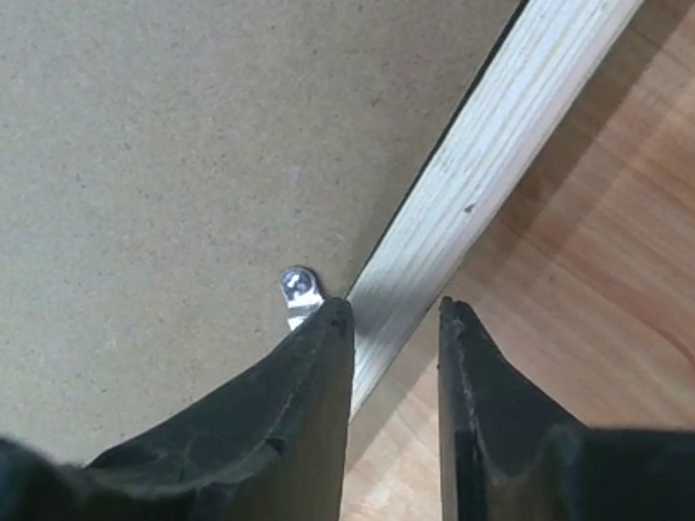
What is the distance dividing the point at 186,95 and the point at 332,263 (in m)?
0.050

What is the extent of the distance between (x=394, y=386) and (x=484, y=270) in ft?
0.129

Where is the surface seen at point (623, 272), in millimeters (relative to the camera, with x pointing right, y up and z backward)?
(56, -2, -145)

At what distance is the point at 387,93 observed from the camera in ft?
0.487

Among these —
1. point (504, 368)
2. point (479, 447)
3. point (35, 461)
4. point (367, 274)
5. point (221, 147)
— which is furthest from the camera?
point (221, 147)

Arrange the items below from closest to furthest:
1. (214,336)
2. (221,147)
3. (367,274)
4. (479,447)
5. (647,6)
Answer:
(479,447)
(647,6)
(367,274)
(221,147)
(214,336)

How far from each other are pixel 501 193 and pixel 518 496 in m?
0.094

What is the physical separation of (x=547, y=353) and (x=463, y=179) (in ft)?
0.165

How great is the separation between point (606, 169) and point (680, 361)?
0.143 feet

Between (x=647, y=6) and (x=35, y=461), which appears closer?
(x=35, y=461)

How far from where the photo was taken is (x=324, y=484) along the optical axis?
0.110 m

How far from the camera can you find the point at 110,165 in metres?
0.186

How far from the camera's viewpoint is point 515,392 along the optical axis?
0.310 ft

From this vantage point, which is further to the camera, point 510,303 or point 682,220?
point 510,303

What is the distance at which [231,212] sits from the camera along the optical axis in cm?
17.5

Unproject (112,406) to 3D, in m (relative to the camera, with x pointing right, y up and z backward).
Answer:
(-0.066, -0.041, -0.218)

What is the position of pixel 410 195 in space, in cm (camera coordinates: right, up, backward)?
(1.2, 1.2, -13.9)

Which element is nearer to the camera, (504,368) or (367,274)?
(504,368)

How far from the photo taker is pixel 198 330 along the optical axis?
19.4 centimetres

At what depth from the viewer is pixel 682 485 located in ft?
0.105

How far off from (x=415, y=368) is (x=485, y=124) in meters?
0.070

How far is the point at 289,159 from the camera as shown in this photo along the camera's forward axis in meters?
0.163

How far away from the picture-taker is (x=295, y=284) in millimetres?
174
